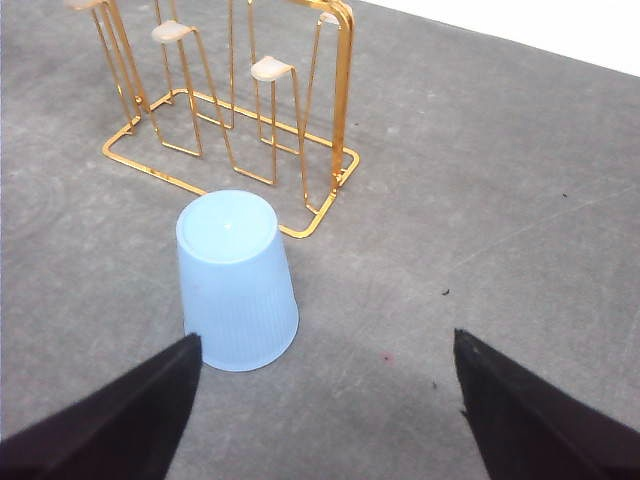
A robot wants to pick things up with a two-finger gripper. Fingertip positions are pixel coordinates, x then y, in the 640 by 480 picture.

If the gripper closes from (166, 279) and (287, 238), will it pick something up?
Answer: Yes

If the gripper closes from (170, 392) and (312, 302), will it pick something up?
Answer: No

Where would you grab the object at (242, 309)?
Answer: [[163, 280], [300, 256]]

